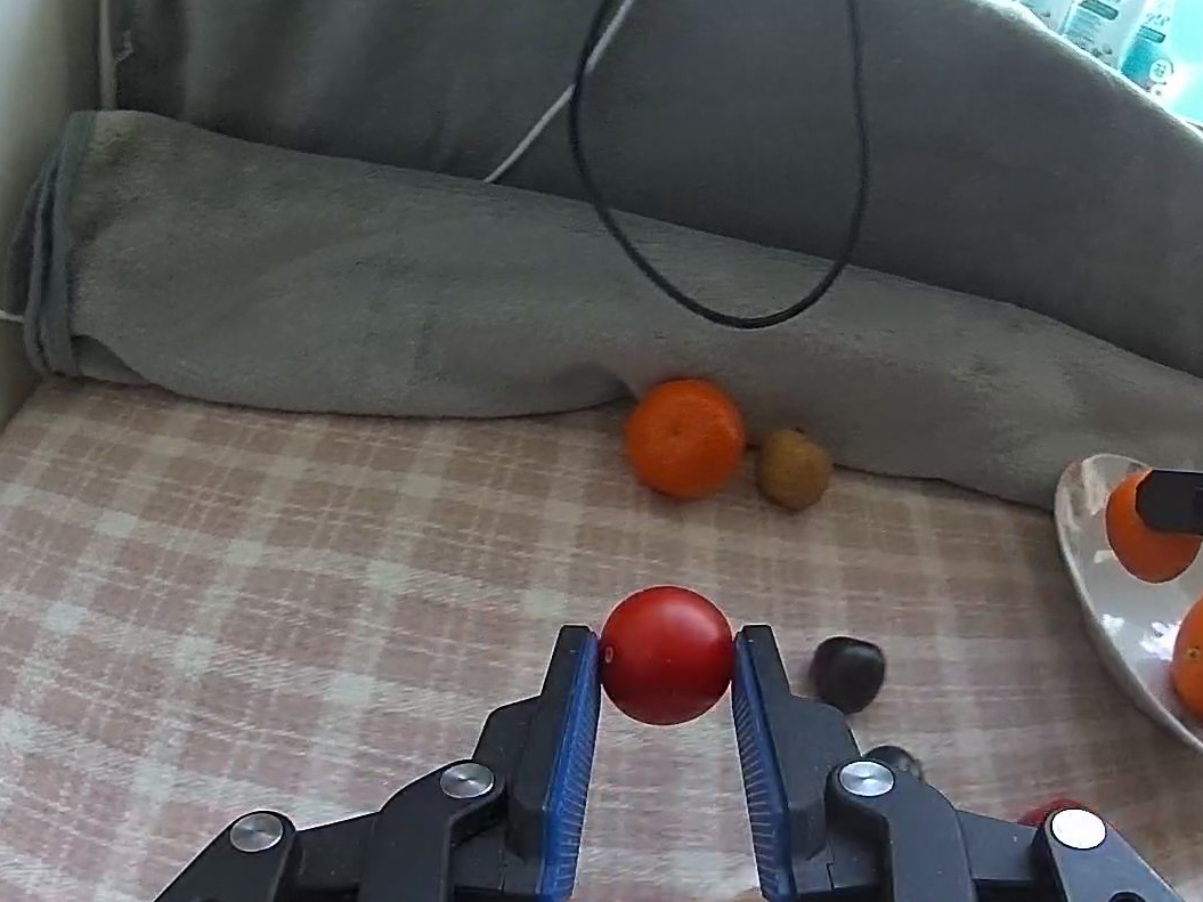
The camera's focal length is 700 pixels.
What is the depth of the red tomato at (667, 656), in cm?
12.7
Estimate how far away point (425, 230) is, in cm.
23.7
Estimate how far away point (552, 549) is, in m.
0.224
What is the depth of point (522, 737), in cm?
9.2
